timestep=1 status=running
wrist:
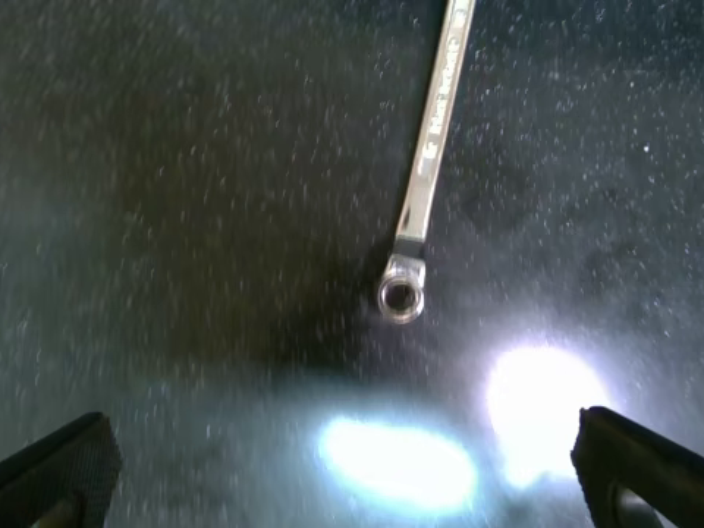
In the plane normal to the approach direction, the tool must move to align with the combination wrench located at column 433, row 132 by 0.032 m right and 0.035 m up.
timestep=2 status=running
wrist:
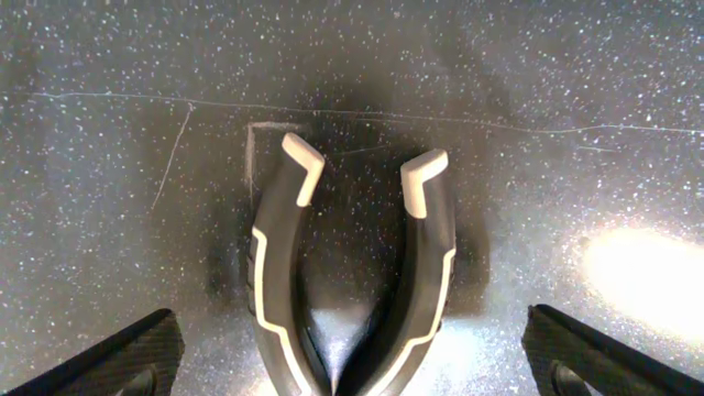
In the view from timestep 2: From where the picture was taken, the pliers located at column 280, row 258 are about 0.094 m away.
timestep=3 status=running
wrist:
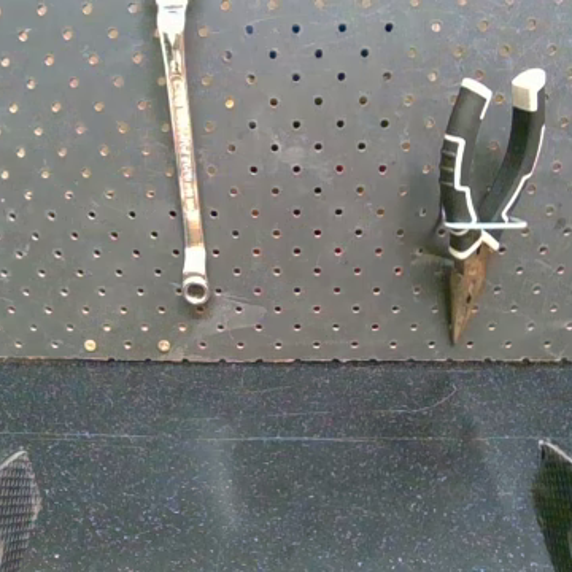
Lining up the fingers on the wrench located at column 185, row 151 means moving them 0.067 m left and 0.009 m up.
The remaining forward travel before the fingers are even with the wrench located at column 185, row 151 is 0.236 m.
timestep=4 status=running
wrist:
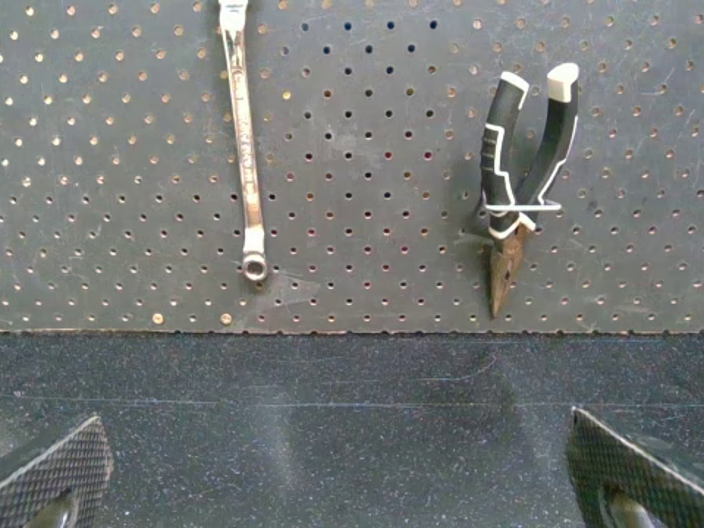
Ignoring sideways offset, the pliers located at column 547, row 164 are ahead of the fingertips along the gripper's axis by 0.222 m.
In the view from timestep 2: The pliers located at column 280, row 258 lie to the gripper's left.
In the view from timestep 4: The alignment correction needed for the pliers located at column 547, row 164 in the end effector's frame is 0.120 m right and 0.000 m up.
